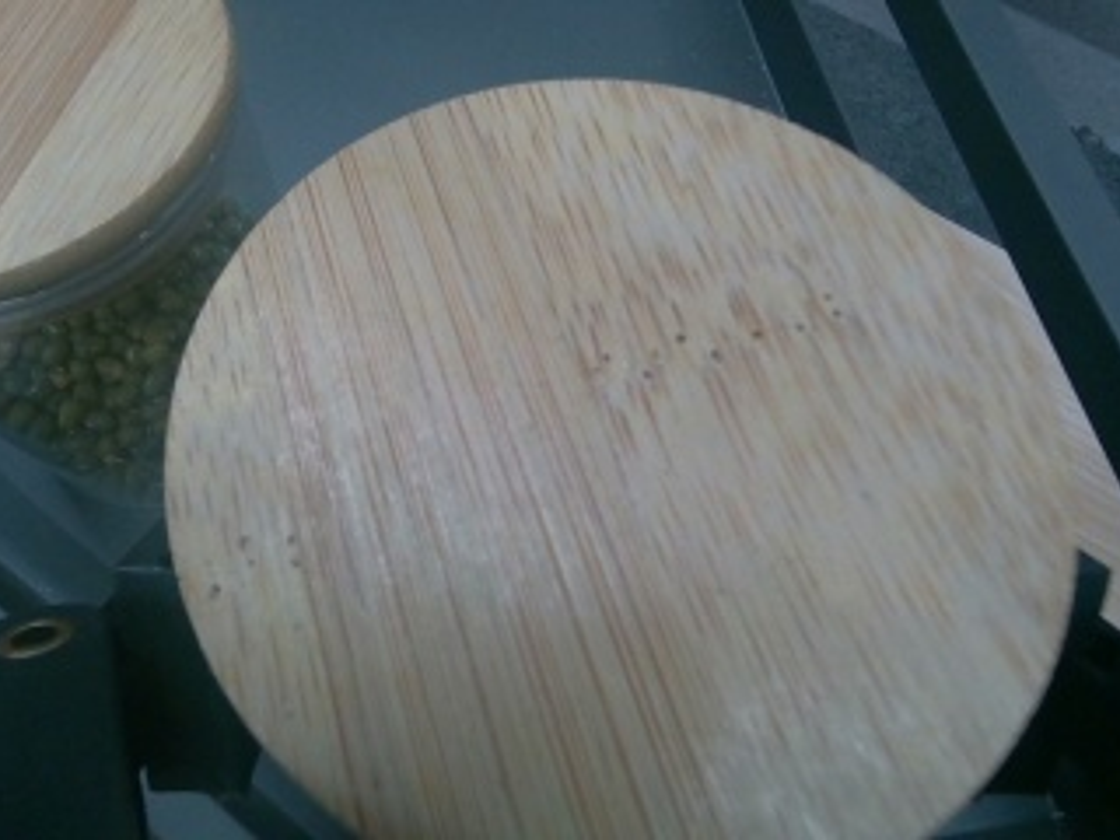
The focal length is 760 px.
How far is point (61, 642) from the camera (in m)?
0.070
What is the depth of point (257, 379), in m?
0.066
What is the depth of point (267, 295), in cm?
6.8
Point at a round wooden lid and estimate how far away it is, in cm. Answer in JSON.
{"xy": [624, 533], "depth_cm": 6.1}
